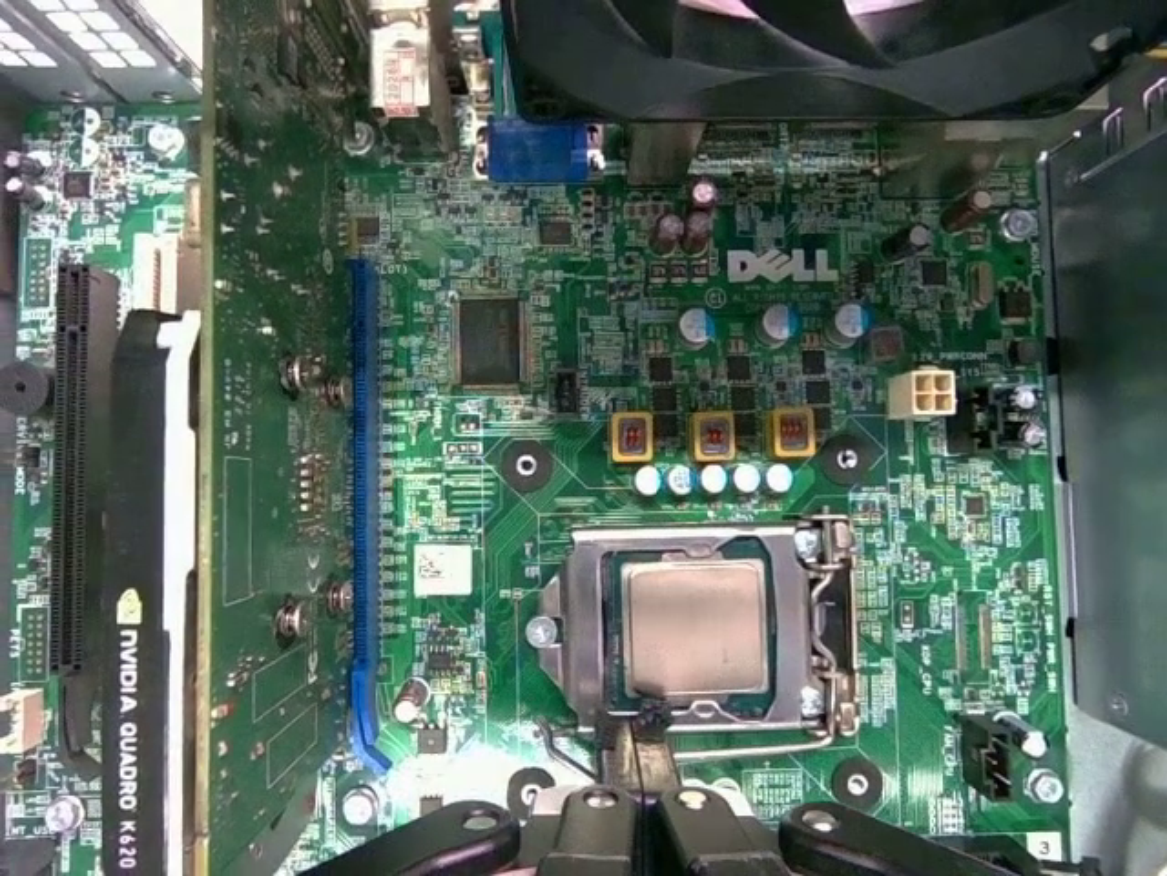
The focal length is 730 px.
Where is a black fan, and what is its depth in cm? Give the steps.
Location: (589, 59)
Opposite edges: (511, 60), (1122, 60)
Span in pixels = 1122 − 511 = 611 px
Real span ≈ 9.0 cm
Distance = focal length × real span / span in pixels = 730 × 9.0 / 611 = 10.8 cm
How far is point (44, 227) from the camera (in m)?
0.169
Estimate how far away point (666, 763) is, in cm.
12.6
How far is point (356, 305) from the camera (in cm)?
15.8
